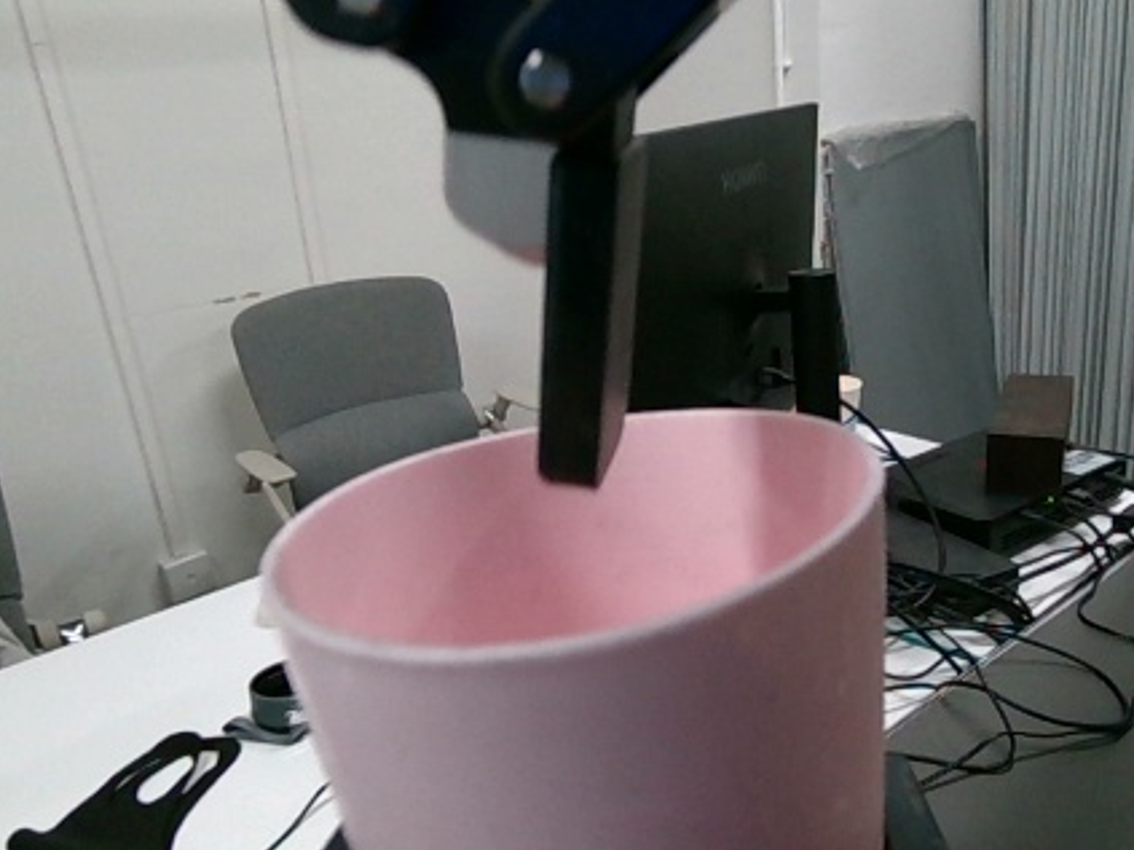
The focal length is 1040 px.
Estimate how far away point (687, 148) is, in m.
0.806
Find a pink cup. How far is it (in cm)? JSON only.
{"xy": [593, 709], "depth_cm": 8.6}
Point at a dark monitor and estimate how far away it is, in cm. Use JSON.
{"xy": [730, 186], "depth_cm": 89.1}
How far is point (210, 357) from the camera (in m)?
2.112
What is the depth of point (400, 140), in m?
2.295
